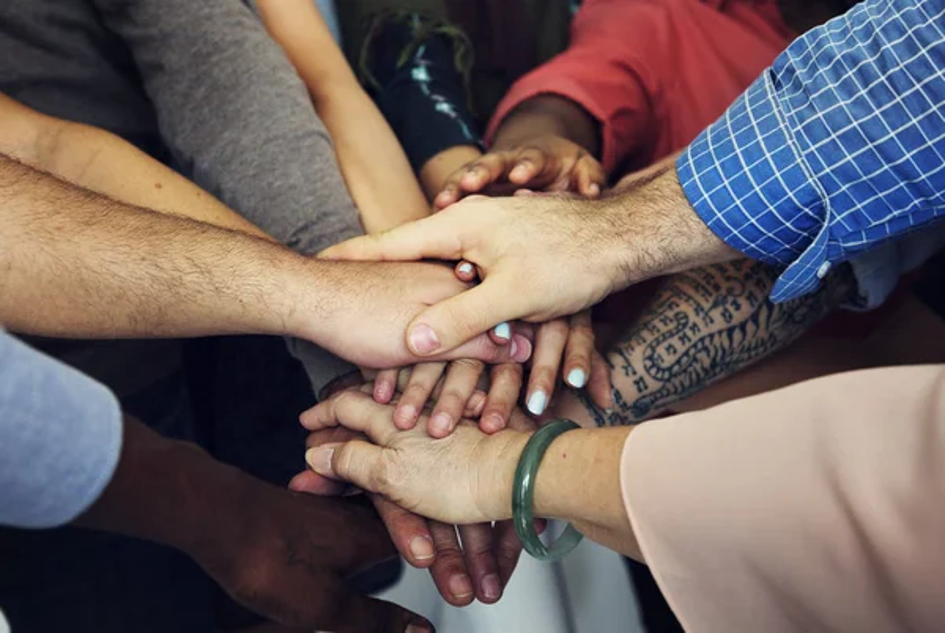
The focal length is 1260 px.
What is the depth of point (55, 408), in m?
0.58
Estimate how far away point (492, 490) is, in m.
0.69
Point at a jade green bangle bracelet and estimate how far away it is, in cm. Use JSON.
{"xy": [529, 495], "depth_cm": 67.4}
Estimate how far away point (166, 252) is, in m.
0.74
